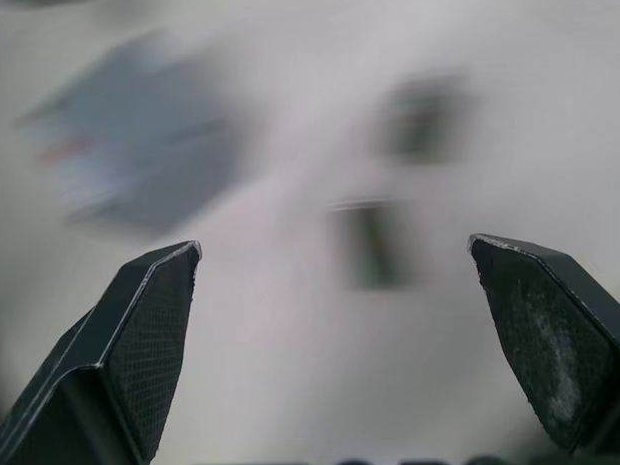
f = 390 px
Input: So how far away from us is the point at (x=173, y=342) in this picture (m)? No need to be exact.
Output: 0.08 m
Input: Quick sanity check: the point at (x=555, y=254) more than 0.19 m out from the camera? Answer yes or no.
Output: No
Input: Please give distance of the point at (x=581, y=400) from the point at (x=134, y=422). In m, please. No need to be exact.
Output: 0.08 m
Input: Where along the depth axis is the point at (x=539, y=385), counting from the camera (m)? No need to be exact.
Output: 0.08 m
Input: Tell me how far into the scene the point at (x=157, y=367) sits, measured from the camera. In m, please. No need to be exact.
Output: 0.07 m
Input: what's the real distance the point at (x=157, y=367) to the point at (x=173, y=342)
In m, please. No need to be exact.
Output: 0.01 m
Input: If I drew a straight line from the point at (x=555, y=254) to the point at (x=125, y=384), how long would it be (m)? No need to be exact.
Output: 0.08 m
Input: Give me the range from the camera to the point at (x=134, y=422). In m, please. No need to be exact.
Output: 0.06 m
